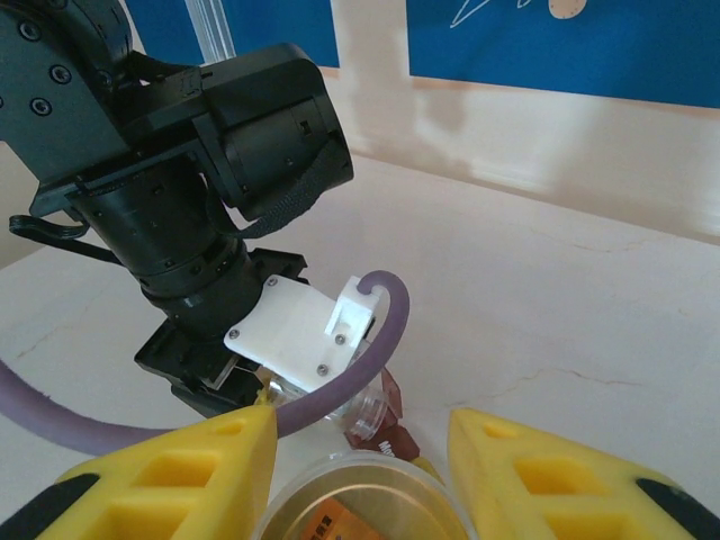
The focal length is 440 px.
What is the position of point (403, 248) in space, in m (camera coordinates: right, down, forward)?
(0.052, -0.025, 0.508)

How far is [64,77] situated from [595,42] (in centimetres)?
46.5

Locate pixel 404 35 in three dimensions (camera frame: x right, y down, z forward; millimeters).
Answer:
(59, -299, 559)

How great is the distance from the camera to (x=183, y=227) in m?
0.21

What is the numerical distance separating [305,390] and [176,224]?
0.10 meters

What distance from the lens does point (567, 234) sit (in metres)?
0.49

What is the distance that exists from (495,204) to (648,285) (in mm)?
196

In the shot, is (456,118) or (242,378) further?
(456,118)

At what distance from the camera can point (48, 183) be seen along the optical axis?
0.584 feet

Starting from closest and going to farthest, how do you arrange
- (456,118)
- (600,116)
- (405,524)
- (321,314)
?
(405,524) → (321,314) → (600,116) → (456,118)

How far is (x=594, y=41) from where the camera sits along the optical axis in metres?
0.43

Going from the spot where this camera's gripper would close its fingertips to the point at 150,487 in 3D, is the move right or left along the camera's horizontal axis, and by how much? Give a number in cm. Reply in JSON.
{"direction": "left", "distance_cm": 3.1}

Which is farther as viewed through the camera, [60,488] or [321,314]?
[321,314]

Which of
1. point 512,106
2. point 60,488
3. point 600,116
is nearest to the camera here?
point 60,488

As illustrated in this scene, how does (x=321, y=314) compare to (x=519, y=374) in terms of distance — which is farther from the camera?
(x=519, y=374)

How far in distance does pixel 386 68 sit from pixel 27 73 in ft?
1.71

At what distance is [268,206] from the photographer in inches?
8.20

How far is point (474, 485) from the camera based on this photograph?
0.07 m

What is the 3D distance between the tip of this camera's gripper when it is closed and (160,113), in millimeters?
147

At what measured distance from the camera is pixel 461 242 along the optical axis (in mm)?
503

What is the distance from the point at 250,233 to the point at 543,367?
10.79 inches

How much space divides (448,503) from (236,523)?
0.04m

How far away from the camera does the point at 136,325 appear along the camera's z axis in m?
0.47

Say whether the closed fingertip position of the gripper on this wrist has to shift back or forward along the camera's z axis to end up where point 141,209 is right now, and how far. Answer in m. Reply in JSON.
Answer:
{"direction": "forward", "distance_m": 0.097}

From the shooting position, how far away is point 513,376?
1.181 ft

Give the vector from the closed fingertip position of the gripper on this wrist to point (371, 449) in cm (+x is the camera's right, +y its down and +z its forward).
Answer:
(0.8, 9.1, 21.2)

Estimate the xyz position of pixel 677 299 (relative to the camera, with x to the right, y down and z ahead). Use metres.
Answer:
(0.290, 0.027, 0.397)
